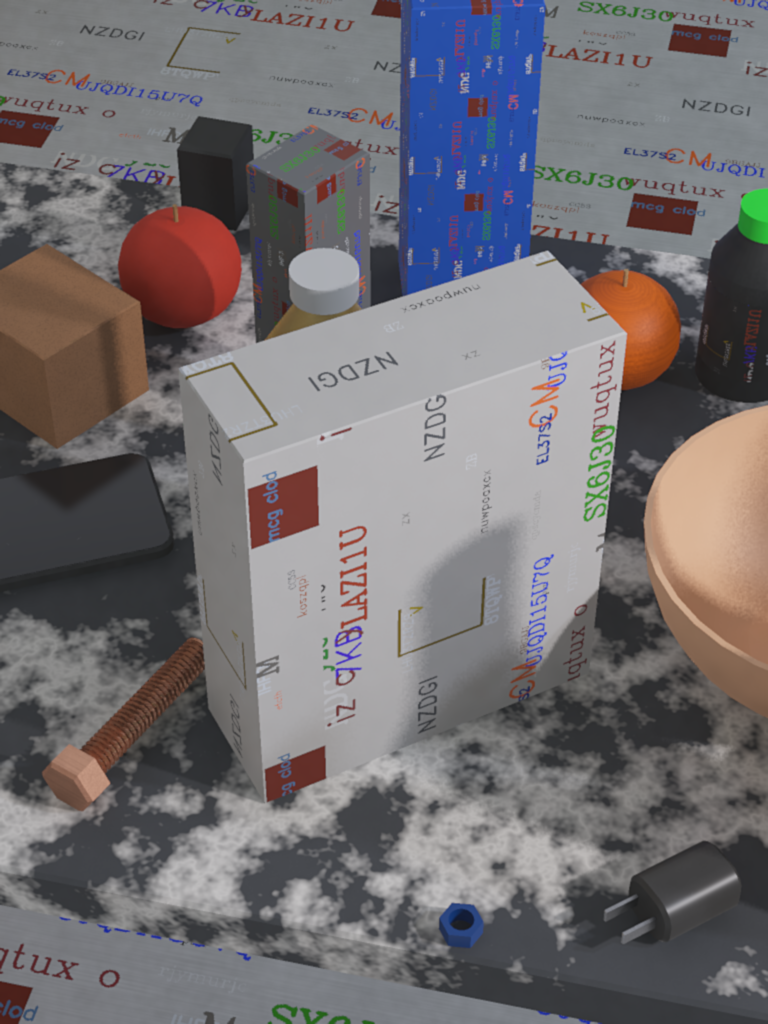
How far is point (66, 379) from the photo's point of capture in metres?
1.03

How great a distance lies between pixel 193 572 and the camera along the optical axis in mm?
985

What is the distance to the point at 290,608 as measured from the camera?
0.81 meters

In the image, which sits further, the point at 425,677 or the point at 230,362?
the point at 425,677

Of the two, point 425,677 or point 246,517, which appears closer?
point 246,517

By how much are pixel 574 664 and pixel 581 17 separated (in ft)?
5.76

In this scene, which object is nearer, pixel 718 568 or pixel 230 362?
pixel 230 362

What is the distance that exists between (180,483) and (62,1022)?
2.037 ft

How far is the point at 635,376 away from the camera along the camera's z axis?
1056 millimetres

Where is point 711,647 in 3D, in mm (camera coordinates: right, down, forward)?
(140, 58, 856)

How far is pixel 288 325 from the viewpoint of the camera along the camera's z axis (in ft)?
2.86

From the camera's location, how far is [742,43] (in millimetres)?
2489

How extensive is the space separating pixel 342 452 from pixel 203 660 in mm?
198

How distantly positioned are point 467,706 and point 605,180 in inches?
57.47

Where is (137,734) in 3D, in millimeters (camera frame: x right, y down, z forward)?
(-110, 100, 895)

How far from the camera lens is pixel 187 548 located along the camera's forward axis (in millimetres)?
997

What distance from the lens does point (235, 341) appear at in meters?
1.11

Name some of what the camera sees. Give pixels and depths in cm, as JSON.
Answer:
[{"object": "box", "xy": [66, 346], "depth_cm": 101.5}]
